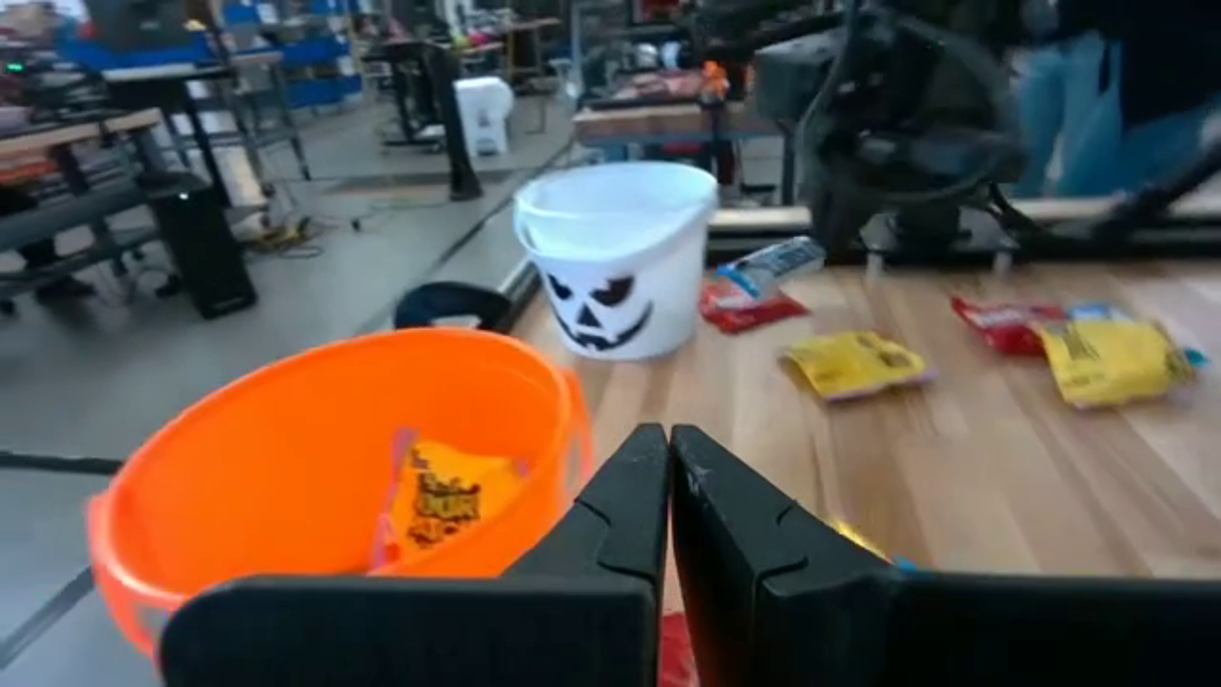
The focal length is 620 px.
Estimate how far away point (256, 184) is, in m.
4.181
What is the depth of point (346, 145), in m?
5.393
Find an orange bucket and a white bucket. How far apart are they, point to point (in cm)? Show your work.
Orange bucket: at (248, 495), depth ≈ 23.8 cm
White bucket: at (607, 218), depth ≈ 39.7 cm
Gap across the image ≈ 19.6 cm
Depth gap = 39.7 - 23.8 = 15.9 cm
Total distance = √(gap across the image² + depth gap²) = √(19.6² + 15.9²) = 25.2 cm
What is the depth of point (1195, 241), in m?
0.524
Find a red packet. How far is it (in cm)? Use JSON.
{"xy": [1002, 321], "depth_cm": 43.2}
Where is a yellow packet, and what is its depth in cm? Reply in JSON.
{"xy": [853, 363], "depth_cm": 41.7}
